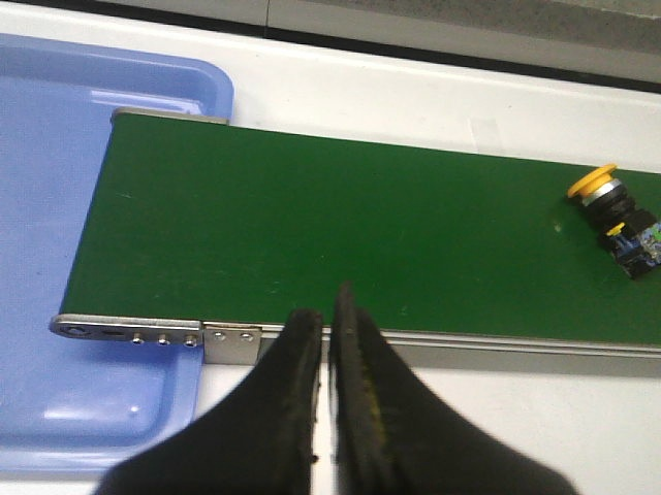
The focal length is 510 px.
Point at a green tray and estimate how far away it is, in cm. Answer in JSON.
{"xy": [219, 222], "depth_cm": 32.2}
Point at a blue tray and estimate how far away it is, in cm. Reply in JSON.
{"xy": [84, 404], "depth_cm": 30.9}
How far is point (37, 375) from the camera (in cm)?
31.3
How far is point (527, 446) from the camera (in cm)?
34.4
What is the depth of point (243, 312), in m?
0.293
